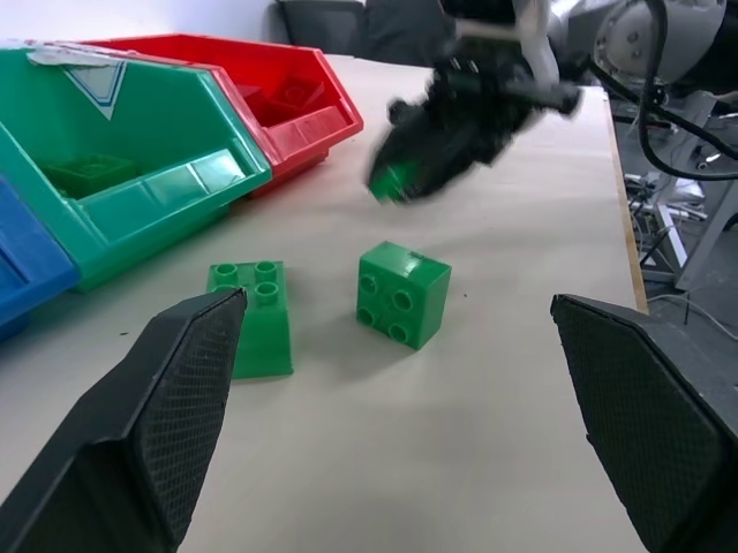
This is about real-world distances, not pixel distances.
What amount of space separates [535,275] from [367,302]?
3.81 inches

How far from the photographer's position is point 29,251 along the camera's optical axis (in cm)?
15.2

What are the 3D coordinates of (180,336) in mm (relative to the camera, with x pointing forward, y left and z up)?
(71, 30, -9)

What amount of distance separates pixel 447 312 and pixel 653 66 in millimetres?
192

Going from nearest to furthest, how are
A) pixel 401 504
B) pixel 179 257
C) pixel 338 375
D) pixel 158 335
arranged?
pixel 158 335 < pixel 401 504 < pixel 338 375 < pixel 179 257

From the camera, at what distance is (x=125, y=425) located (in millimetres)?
56

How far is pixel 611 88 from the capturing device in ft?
0.91

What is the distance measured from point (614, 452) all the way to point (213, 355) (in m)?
0.07

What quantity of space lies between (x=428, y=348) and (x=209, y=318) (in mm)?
119

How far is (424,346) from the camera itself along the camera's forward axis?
18.6cm

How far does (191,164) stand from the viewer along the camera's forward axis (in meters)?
0.22

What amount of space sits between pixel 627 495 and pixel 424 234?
0.20 meters

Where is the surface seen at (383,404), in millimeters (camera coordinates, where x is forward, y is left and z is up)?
(159, -5, -45)

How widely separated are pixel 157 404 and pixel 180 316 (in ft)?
0.06

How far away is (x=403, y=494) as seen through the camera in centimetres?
12.8

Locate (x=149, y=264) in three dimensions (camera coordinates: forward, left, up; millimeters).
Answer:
(225, 109, 7)

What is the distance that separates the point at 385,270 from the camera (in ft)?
0.58

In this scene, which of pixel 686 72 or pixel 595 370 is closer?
pixel 595 370

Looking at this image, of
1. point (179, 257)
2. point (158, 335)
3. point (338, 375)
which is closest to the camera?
point (158, 335)

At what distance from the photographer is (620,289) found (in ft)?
0.74

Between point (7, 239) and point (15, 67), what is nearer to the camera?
point (7, 239)

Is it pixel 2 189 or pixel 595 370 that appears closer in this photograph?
pixel 595 370

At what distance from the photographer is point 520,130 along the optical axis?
23.9 cm
